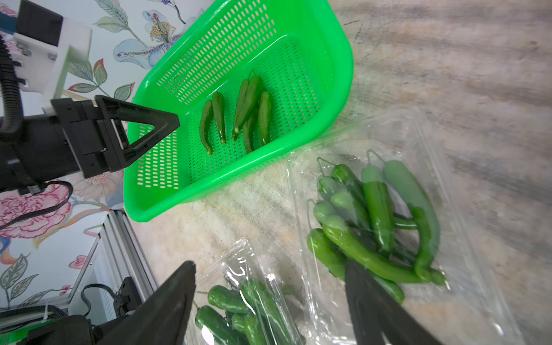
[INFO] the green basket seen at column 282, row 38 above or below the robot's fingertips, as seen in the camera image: Above
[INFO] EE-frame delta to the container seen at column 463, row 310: Right: 165mm / down: 90mm / forward: 35mm
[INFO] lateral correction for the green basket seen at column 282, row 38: Right: 19mm
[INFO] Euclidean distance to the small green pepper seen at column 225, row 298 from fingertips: 167mm
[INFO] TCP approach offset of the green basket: 322mm
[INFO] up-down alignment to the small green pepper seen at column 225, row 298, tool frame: Down: 141mm
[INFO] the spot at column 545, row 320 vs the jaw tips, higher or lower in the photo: Lower
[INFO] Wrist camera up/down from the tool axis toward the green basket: Up
